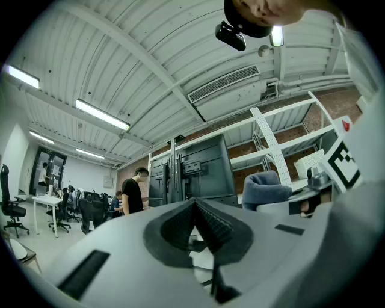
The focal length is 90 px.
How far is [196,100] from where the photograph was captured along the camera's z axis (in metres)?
1.426

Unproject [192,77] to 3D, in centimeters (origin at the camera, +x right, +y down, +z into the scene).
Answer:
(0.4, -133.1, 129.8)

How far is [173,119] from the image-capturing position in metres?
2.164

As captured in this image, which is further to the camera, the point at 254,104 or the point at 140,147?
the point at 140,147

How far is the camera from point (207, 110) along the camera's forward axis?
163.3 centimetres

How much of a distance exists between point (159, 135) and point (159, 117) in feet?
2.552

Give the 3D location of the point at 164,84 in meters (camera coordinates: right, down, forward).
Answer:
(-0.489, -1.242, 1.319)

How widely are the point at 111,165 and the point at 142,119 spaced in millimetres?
4279

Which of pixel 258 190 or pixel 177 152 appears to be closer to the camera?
pixel 258 190

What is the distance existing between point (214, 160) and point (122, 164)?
208.79 inches

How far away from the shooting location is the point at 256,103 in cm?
142.9

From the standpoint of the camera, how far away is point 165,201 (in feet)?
2.715

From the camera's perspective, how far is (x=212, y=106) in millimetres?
1544

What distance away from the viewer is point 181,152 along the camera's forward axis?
1.086 m

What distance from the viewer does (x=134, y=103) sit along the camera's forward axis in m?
1.547

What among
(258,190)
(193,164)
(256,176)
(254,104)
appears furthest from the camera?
(254,104)

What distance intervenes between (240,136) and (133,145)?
3.460 meters
